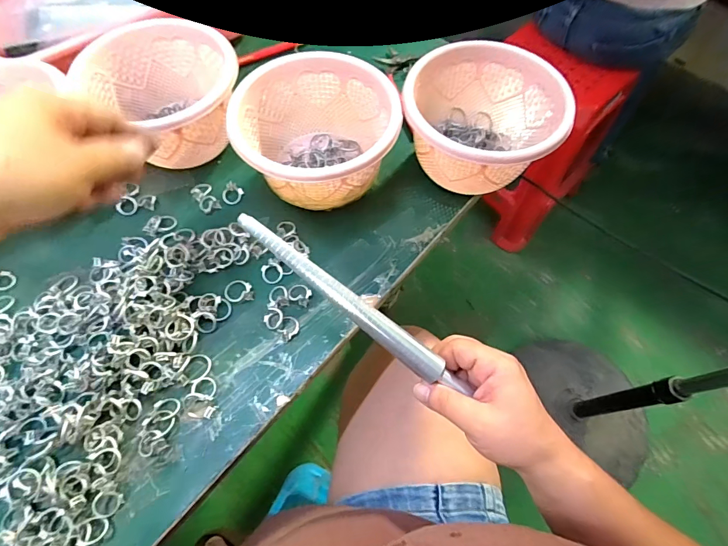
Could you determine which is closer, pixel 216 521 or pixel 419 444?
pixel 419 444

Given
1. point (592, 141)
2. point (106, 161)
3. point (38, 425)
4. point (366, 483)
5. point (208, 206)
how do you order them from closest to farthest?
point (106, 161), point (38, 425), point (208, 206), point (366, 483), point (592, 141)

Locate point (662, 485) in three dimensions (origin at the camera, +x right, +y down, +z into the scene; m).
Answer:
(0.731, 0.519, 0.947)

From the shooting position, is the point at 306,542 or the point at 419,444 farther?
the point at 419,444

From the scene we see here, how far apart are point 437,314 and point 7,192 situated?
105.6cm

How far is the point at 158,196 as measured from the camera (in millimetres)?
402

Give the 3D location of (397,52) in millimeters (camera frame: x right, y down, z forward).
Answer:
(42, -279, 490)

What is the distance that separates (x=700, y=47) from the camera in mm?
1267

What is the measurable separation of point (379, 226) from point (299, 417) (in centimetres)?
71.9

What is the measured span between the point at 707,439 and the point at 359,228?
1194 millimetres

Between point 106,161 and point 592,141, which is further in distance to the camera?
point 592,141

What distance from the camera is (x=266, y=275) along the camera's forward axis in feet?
1.186

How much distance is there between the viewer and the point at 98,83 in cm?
38.3

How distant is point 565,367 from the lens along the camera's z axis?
3.386 ft

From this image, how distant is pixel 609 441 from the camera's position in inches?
37.63

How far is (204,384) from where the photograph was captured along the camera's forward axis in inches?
12.41

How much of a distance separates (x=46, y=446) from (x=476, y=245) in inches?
41.64

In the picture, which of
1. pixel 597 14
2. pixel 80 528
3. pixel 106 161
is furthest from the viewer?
pixel 597 14

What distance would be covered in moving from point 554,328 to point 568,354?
7.6cm

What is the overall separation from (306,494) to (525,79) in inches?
29.27

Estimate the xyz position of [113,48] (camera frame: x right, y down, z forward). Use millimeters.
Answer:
(-249, -223, 385)

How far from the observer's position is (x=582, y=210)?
1.637 meters

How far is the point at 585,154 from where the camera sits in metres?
1.071
